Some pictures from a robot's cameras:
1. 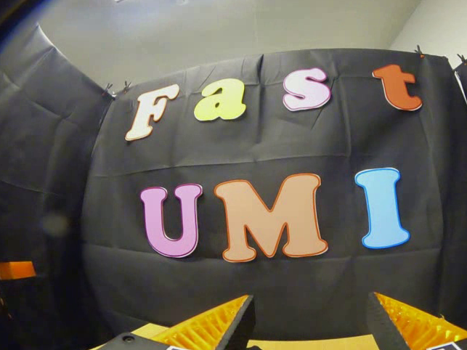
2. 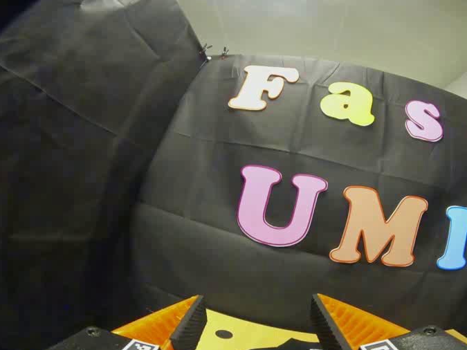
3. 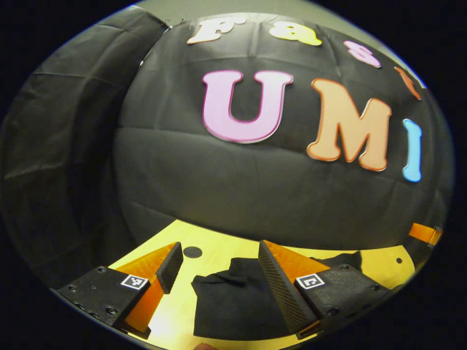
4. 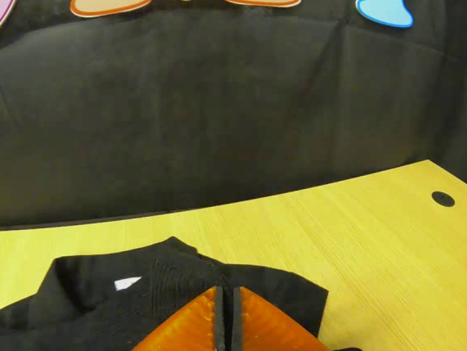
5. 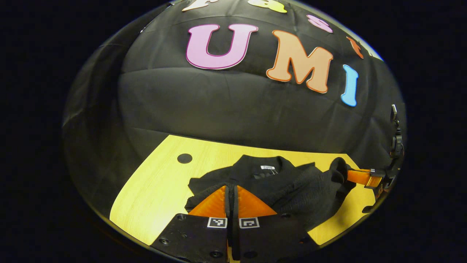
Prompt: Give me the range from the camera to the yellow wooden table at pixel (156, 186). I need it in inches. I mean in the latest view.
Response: roughly 8.7 inches

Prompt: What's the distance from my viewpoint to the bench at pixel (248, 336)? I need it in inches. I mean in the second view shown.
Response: roughly 18.6 inches

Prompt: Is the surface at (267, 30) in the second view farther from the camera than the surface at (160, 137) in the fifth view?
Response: yes

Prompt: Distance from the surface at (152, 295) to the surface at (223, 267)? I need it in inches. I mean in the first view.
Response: roughly 13.7 inches

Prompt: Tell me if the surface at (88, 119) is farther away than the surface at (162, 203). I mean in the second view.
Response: no

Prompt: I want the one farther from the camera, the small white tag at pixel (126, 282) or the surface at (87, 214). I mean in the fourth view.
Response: the surface at (87, 214)

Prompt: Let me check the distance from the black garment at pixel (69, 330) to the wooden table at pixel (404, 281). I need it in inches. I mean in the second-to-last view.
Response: roughly 14.9 inches

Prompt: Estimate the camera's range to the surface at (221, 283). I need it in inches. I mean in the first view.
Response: roughly 29.7 inches

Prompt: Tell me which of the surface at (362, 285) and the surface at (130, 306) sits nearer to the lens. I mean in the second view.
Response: the surface at (362, 285)

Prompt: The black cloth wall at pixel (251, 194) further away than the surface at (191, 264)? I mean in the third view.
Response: yes

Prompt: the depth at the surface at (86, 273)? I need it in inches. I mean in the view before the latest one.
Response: roughly 9.9 inches

